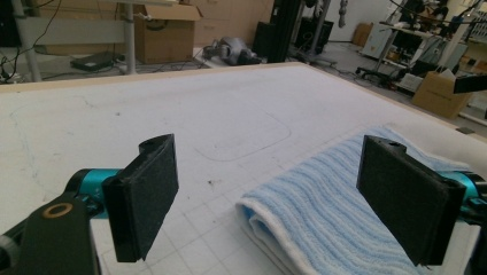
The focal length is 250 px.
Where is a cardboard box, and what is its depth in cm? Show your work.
Location: (435, 97)
Opposite edges: (434, 111), (450, 81)
Span in pixels = √((450 - 434)² + (111 - 81)²) = 34 px
True span ≈ 33.7 cm
Distance = focal length × true span / span in pixels = 250 × 33.7 / 34 = 247.8 cm
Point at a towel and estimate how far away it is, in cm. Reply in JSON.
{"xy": [311, 222], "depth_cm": 19.9}
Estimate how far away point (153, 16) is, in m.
2.068
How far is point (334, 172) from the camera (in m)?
0.249
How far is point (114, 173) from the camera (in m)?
0.077
